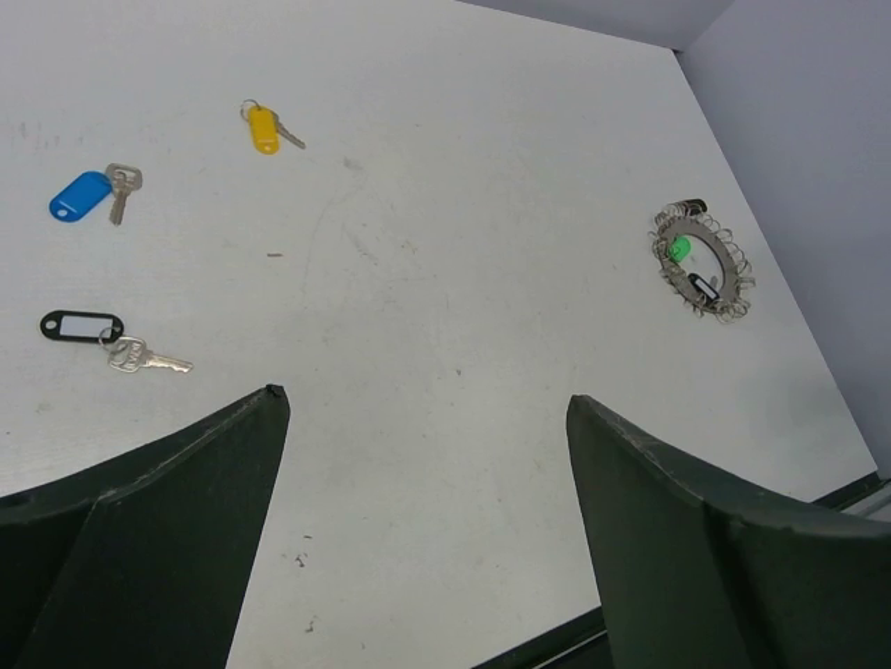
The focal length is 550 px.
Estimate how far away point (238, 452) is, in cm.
11.6
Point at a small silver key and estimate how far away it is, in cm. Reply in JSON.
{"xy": [128, 354], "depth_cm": 37.6}
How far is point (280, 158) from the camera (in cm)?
48.7
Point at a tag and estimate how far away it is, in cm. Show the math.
Pixel: (91, 187)
Edges: (56, 218), (104, 175)
Apparent size = √((104 − 56)² + (218 − 175)²) = 64 px
Physical size ≈ 4.7 cm
Distance = focal length × physical size ÷ apparent size = 550 × 4.7 ÷ 64 = 40.4 cm
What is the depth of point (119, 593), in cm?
7.5
